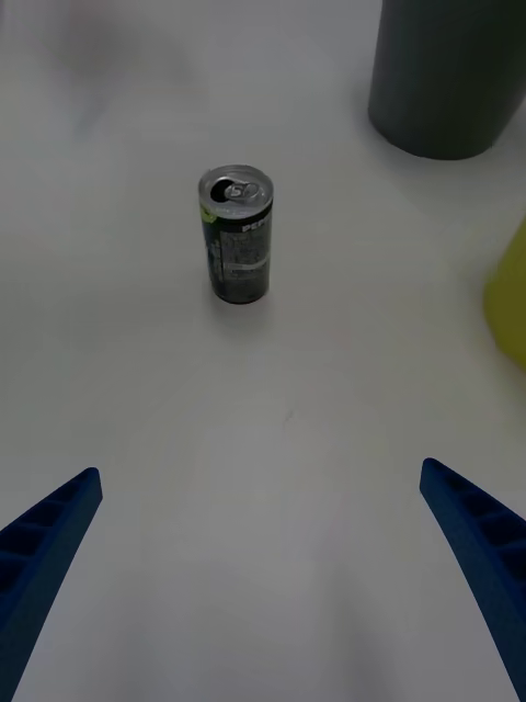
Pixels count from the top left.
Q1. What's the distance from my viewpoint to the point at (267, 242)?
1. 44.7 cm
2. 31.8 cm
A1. 2

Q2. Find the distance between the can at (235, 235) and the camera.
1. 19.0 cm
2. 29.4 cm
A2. 2

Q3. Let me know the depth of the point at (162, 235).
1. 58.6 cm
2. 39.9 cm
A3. 2

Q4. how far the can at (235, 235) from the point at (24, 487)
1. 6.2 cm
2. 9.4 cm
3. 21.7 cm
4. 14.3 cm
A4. 3

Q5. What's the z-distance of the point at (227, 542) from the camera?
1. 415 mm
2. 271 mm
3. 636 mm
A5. 2

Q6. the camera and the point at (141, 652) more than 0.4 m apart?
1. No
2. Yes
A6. 1

